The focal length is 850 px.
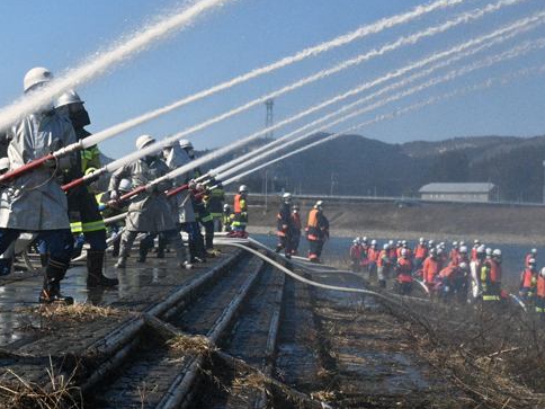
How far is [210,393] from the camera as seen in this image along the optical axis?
17.8ft

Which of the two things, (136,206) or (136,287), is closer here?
(136,287)

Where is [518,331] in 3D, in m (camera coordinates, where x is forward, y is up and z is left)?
(14.34, -1.99, -3.86)

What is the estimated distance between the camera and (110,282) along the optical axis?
10045 mm

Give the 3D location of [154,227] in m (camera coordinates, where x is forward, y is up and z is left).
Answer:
(13.48, -0.36, 1.87)

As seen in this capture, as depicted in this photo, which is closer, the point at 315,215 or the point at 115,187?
the point at 115,187

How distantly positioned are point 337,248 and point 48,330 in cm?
6780

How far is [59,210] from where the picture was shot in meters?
7.37

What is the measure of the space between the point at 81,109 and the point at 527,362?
5.86m

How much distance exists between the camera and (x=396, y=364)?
352 inches

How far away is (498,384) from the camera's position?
803 cm

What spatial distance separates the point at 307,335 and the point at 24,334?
4989 mm

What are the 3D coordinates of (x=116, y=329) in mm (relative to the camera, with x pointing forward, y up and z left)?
(5746, -840, 1053)

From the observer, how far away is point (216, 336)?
25.5 feet

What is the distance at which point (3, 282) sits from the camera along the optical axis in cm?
1055

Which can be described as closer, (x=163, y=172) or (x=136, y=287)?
(x=136, y=287)

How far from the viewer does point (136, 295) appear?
28.6 ft

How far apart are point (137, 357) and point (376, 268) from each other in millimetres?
31326

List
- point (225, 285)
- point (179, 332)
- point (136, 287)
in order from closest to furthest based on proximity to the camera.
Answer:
point (179, 332) < point (136, 287) < point (225, 285)

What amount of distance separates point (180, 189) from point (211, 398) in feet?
31.7

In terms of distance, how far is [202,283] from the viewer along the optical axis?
1128 centimetres

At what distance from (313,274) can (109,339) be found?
650 inches

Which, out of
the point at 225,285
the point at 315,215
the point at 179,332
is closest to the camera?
the point at 179,332
